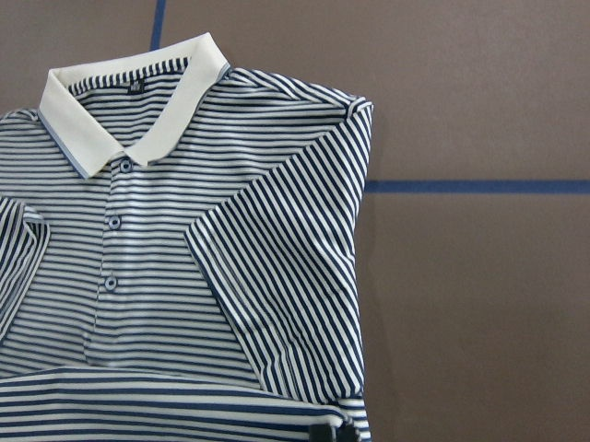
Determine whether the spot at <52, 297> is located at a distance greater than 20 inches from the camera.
no

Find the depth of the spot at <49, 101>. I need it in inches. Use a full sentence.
From where the picture was taken, the spot at <49, 101> is about 15.4 inches away.

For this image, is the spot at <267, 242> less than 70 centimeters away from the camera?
yes

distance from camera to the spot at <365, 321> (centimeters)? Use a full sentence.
Measured from the camera, the spot at <365, 321> is 30.0 centimeters away.

